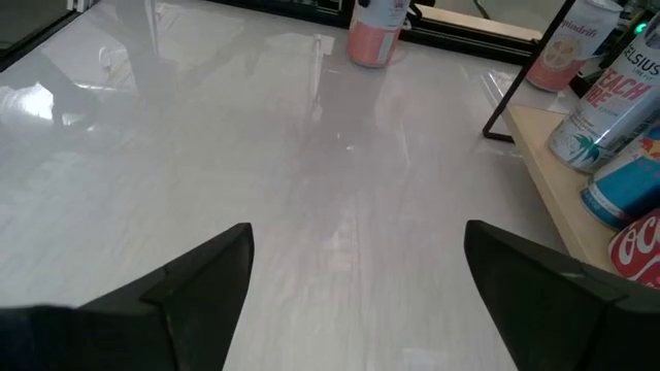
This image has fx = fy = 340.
1. Trimming the picture from its right side, which would disappear sooner: the pink lemonade can at x=376, y=27 or the red Coca-Cola can at x=635, y=242?
the red Coca-Cola can
2. Subtracting the camera distance of the pink lemonade can at x=376, y=27 from that of the red Coca-Cola can at x=635, y=242, is the result positive or negative?
negative
3. Would shifting the gripper to the left, as the camera sees it, shrink its sideways misalignment with the red Coca-Cola can at x=635, y=242?
no
4. If the pink lemonade can at x=376, y=27 were moved farther out on its current side of the gripper, which way would it go in the image, right or left?
right
